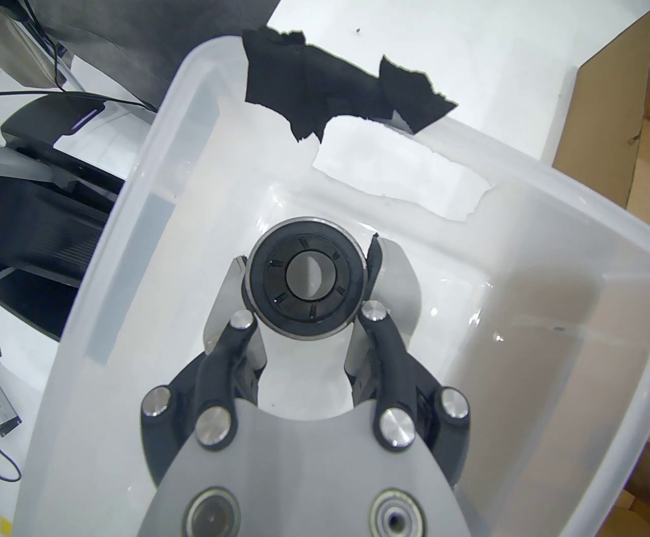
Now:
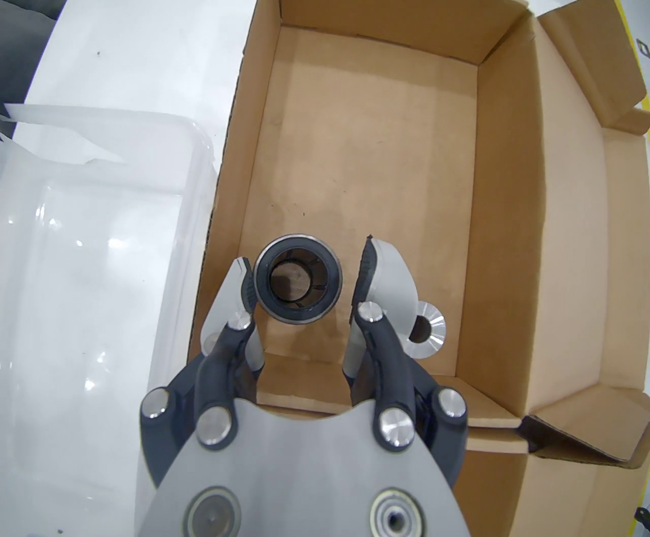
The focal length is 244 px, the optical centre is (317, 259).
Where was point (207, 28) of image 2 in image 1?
[496, 46]
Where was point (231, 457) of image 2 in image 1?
on the gripper
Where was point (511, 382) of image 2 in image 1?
out of view
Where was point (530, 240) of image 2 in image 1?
out of view
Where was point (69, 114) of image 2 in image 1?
[539, 177]
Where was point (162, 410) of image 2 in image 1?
on the gripper
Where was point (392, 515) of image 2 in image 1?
on the gripper
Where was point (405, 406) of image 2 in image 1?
on the gripper
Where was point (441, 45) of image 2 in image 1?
out of view
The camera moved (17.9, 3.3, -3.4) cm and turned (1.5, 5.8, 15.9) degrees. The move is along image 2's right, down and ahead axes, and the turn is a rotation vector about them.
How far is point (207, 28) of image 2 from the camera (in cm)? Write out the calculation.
In image 1: (496, 46)
Lens distortion: too large to triangulate
Depth: about 22.1 cm
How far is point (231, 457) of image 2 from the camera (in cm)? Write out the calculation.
In image 1: it moves with the camera, so can't triangulate
Depth: about 5.2 cm
